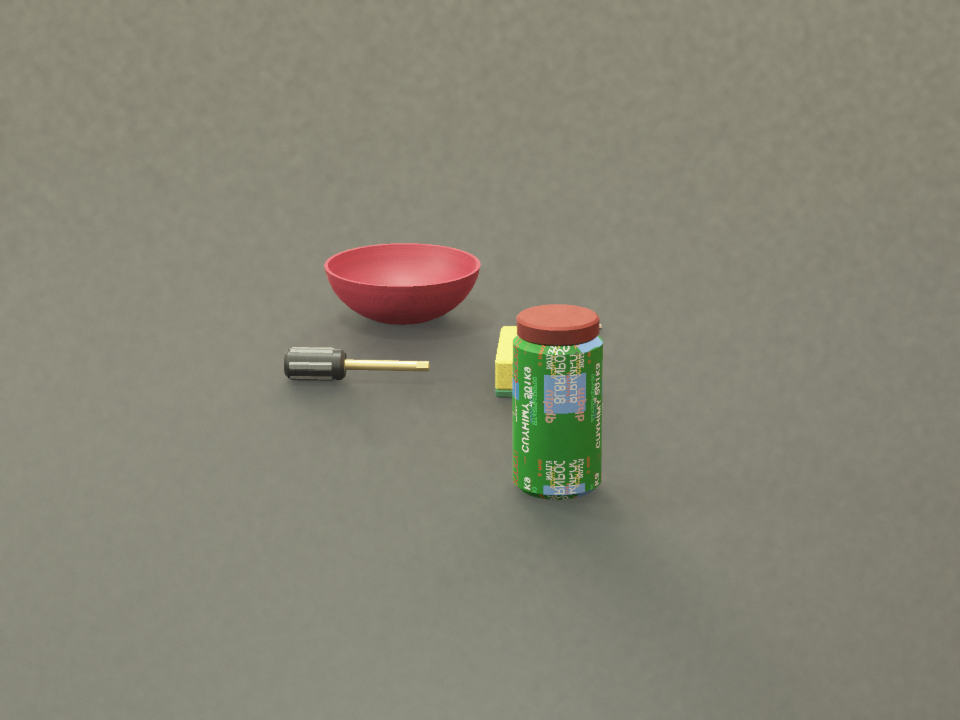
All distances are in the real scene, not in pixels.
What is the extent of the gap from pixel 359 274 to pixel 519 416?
0.529 metres

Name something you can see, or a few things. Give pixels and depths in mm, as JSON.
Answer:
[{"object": "jar", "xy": [557, 402], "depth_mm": 2347}, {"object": "screwdriver", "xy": [336, 364], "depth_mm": 2635}]

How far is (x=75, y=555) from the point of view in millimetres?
2270

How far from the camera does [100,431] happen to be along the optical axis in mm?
2529

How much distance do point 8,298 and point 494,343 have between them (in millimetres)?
464

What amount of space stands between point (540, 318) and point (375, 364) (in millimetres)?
318

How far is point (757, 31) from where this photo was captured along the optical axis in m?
3.992

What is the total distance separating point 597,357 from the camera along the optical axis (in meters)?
2.353

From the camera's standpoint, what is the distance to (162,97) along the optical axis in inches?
143.71

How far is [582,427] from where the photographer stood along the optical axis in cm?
235.8

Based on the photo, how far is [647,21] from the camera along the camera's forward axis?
4053 millimetres

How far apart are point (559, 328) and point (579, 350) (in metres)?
0.023

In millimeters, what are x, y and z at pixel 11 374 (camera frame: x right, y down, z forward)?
(-396, 12, 2669)

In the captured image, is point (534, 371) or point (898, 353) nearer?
point (534, 371)

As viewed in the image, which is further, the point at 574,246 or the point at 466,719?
the point at 574,246

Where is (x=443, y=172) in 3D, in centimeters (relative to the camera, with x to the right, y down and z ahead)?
(-3.8, -19.7, 331.6)

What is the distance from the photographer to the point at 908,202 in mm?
3196

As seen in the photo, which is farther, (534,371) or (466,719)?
(534,371)
